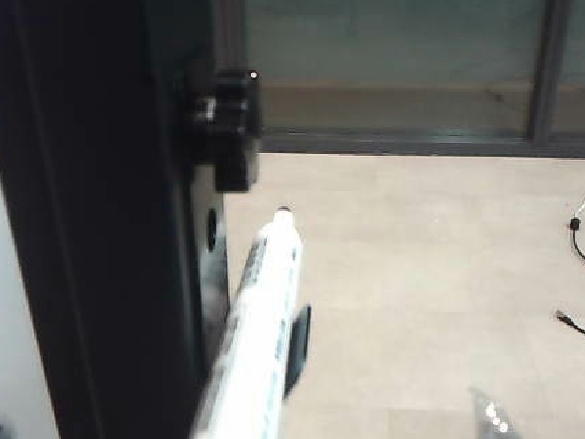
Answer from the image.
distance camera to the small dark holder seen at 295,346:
5.4 in
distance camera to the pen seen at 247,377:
4.8 in
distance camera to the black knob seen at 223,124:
4.2 in
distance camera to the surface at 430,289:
61.7 in
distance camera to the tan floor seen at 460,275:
63.4 in
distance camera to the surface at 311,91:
83.7 in
